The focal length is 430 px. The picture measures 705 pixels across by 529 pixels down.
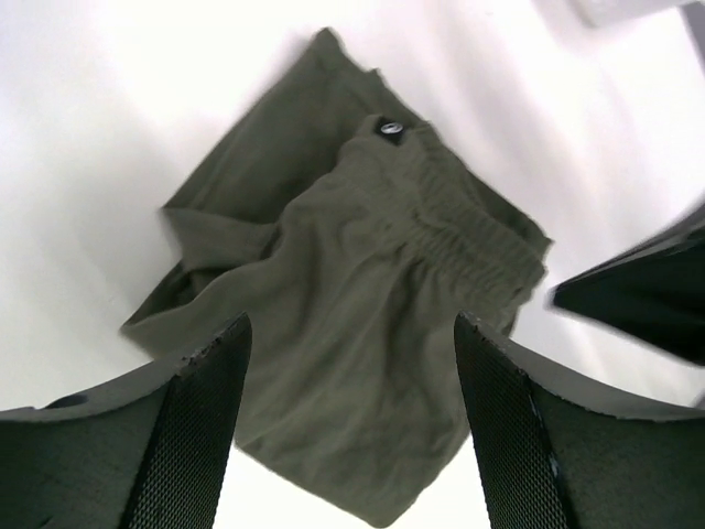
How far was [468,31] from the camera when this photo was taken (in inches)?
14.43

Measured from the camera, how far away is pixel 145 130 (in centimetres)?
27.1

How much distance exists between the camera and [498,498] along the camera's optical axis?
104 millimetres

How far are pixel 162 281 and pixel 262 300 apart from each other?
73 mm

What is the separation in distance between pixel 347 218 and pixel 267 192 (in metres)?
0.066

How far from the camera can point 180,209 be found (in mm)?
267

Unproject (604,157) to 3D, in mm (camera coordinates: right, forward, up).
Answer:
(244, 417, 104)

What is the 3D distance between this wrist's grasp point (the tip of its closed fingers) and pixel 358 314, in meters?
0.126

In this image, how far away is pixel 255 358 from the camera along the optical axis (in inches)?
9.46

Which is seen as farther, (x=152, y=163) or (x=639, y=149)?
(x=639, y=149)

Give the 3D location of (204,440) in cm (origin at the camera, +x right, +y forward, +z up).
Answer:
(-3.6, 10.5, -4.3)

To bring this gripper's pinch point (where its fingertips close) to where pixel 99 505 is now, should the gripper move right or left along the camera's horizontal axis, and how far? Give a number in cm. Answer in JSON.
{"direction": "left", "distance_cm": 3.7}

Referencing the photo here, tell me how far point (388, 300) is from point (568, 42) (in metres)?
0.321

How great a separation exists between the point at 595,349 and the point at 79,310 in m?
0.416

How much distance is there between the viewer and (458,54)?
361mm

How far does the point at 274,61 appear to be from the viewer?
0.304 m

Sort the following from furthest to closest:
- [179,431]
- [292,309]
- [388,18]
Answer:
1. [388,18]
2. [292,309]
3. [179,431]

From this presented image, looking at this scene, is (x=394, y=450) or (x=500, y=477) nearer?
(x=500, y=477)

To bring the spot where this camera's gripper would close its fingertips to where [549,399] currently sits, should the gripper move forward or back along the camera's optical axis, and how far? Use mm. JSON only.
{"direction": "back", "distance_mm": 73}

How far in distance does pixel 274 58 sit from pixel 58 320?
0.714 ft

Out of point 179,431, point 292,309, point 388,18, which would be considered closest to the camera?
point 179,431

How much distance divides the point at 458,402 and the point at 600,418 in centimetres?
24.5

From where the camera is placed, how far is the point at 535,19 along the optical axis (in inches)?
15.57

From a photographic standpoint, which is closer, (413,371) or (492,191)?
(413,371)

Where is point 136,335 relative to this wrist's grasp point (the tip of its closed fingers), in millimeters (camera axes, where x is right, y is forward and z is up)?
(-109, 72, -19)

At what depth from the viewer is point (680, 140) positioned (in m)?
0.462

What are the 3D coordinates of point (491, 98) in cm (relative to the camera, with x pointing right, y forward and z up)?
(11.9, 37.0, 14.2)
